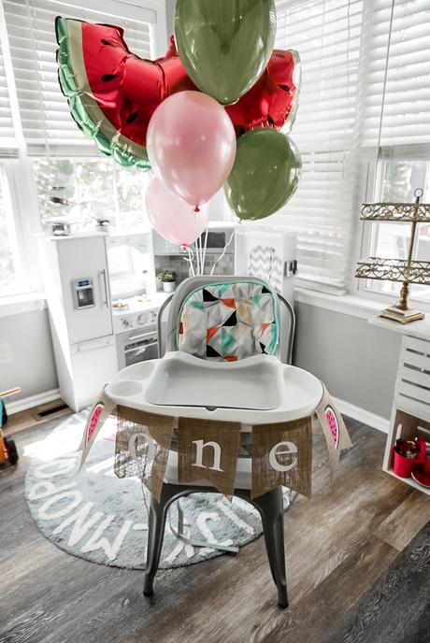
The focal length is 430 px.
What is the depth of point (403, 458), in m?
2.15
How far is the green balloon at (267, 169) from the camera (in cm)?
144.8
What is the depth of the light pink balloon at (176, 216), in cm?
175.9
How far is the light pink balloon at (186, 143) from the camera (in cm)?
122.7
